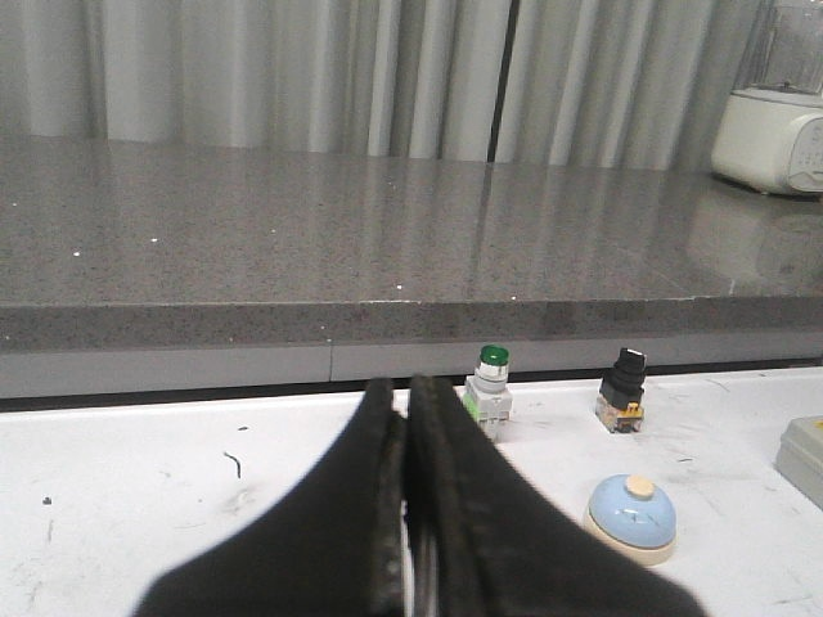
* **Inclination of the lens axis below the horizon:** 25 degrees
